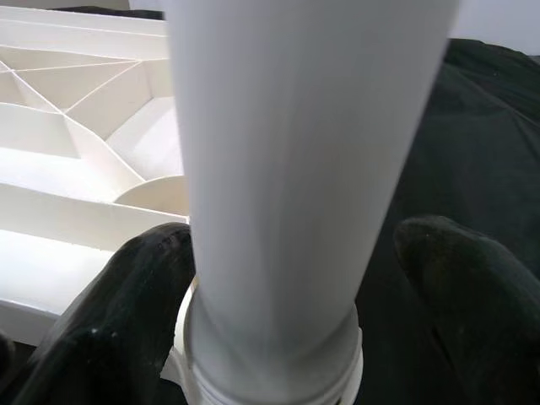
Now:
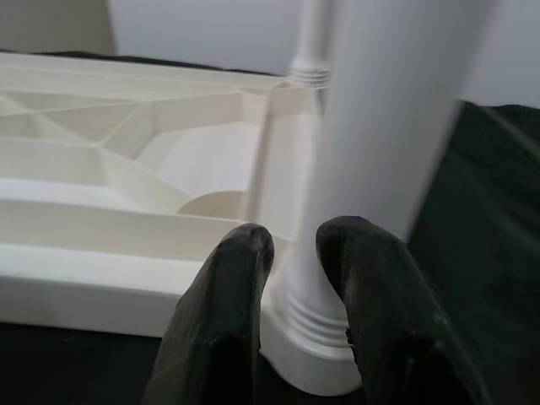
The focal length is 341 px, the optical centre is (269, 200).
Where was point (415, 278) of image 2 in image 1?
on the gripper
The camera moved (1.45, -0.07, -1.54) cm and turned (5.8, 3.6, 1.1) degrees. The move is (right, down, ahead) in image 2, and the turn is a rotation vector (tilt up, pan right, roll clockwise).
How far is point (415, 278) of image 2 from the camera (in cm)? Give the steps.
In image 1: it moves with the camera, so can't triangulate
Depth ~ 6.4 cm
